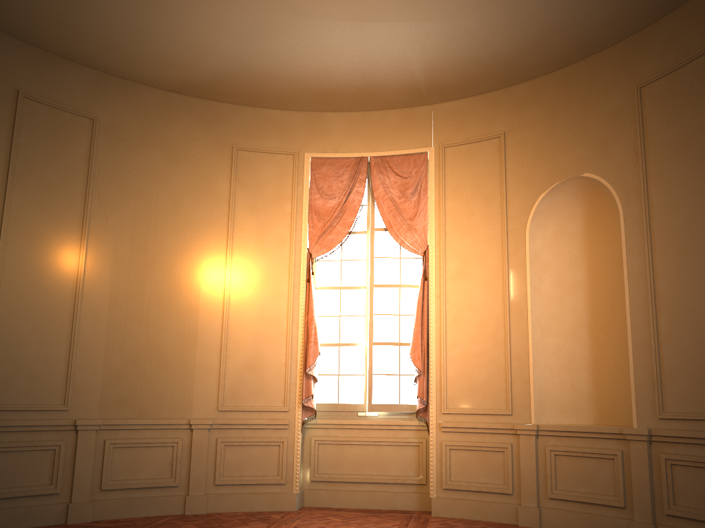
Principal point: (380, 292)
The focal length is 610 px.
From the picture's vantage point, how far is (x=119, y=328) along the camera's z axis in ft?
19.0

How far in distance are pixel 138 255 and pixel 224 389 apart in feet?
5.17

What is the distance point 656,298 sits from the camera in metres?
4.88

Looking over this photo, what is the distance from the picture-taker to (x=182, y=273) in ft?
20.3

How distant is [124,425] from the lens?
5.69m

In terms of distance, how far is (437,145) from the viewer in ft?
21.4

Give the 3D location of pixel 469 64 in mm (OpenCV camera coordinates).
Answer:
(853, -2182, 5837)

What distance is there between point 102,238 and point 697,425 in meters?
5.37

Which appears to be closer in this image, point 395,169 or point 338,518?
point 338,518

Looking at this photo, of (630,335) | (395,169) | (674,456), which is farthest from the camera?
(395,169)

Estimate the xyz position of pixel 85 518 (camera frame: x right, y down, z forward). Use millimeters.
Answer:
(-2594, 1984, 5356)

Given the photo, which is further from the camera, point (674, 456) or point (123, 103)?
point (123, 103)

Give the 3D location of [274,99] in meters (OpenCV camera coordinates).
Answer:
(-1.14, -2.07, 6.55)

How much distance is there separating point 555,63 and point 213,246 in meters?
3.84

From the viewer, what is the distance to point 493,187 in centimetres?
615

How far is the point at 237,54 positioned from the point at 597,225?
3.78 m

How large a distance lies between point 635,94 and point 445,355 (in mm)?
2909

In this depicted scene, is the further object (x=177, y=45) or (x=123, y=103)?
(x=123, y=103)

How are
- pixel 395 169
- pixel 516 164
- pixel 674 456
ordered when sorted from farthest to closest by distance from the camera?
pixel 395 169 → pixel 516 164 → pixel 674 456

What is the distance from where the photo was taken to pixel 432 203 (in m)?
6.42

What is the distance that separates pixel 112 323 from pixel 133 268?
0.57m

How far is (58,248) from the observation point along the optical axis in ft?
18.3

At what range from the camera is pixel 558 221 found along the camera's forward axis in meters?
6.01
